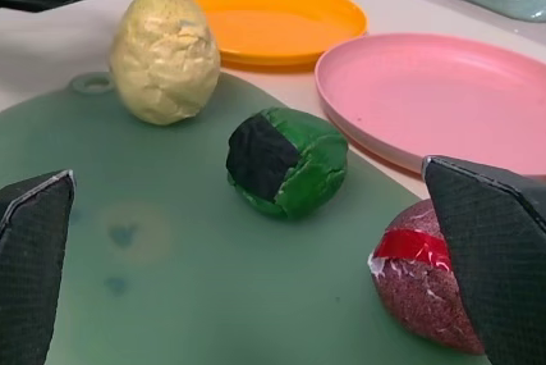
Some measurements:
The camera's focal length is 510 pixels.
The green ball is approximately fifty-eight millimetres in width.
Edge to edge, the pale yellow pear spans sixty-eight millimetres.
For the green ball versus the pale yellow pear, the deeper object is the pale yellow pear.
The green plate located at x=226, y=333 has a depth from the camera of two hundred ten millimetres.
